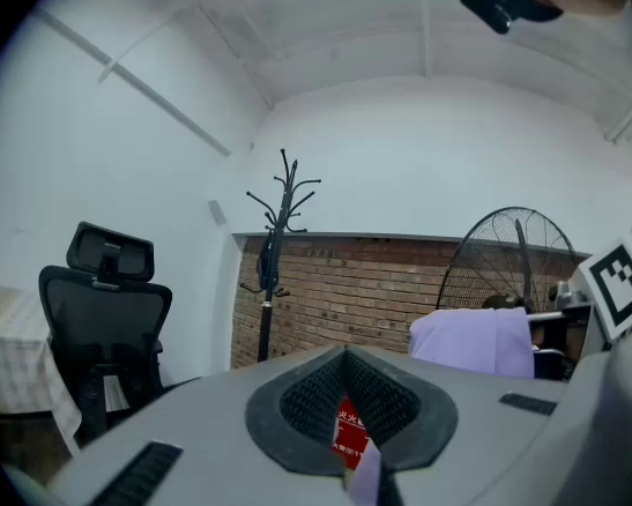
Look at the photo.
### depth of the coat rack
No need to be exact.
82cm

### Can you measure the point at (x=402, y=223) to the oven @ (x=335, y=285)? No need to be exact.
No oven in view

